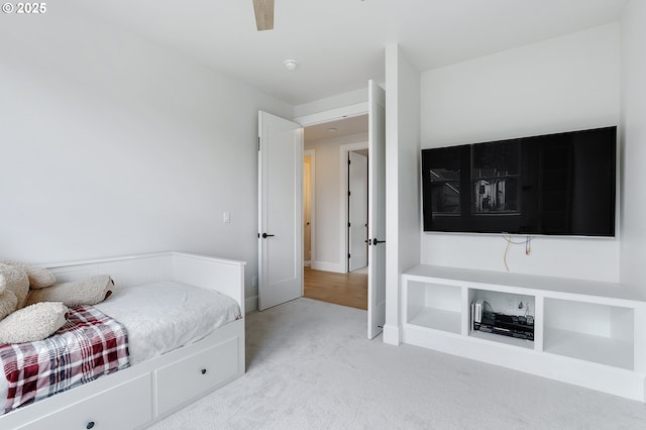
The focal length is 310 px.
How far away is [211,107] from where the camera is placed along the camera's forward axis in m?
3.02

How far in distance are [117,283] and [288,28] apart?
7.58 feet

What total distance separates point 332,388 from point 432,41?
274 centimetres

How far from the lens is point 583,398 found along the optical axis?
6.05ft

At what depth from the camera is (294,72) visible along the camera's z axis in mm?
3082

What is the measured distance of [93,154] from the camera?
219 centimetres

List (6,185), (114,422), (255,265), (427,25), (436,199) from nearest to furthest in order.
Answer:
1. (114,422)
2. (6,185)
3. (427,25)
4. (436,199)
5. (255,265)

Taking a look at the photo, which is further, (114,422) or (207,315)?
(207,315)

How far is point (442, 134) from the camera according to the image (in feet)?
9.86

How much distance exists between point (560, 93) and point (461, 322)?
2015mm

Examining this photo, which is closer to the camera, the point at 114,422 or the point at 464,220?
the point at 114,422

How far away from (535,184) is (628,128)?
0.63m

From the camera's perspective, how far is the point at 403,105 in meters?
2.70

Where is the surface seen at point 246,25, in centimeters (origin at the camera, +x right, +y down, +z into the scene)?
(-58, -143, 231)

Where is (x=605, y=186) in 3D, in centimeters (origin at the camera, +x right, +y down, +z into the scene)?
(200, -20, 216)

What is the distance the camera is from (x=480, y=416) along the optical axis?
5.49 feet

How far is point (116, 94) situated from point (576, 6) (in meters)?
3.35

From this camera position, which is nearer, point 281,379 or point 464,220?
point 281,379

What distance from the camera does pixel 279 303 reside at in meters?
3.69

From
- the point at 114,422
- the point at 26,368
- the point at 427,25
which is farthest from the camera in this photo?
the point at 427,25

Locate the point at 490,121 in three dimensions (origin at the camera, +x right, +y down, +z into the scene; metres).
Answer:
(1.52, -0.85, 2.78)

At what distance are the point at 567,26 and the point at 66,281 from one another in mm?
4038

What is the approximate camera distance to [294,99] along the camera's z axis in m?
3.86
